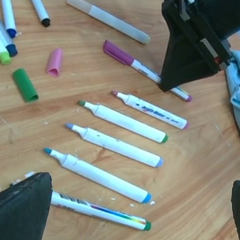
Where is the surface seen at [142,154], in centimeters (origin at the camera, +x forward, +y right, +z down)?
(32.3, 2.4, 3.6)

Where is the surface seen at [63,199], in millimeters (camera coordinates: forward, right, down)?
(249, -45, 64)

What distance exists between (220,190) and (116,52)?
8.49 inches

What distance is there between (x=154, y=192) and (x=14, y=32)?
21.2 cm

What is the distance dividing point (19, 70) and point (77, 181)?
0.11 m

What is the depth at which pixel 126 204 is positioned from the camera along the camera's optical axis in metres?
0.29

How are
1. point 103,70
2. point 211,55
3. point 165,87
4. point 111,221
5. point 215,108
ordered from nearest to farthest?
point 111,221
point 211,55
point 103,70
point 165,87
point 215,108

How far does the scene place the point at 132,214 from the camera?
0.946 ft

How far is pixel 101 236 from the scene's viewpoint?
10.20 inches

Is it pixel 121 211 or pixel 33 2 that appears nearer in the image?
pixel 121 211

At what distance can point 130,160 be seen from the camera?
0.32 meters

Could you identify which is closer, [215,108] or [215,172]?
[215,172]

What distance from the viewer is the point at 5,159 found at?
0.823 ft

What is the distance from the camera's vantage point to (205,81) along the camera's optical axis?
49.5 cm

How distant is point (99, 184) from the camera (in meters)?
0.29

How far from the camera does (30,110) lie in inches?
11.33

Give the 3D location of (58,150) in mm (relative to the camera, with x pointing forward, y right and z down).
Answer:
(282, -55, 27)

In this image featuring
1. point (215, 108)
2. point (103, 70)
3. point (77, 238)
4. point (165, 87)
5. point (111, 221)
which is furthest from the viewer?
point (215, 108)

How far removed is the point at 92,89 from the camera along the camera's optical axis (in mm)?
345

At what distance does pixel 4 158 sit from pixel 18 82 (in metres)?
0.07

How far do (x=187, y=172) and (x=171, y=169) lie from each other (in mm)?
25

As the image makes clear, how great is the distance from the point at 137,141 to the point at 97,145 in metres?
0.05

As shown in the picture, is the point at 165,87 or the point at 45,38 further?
the point at 165,87
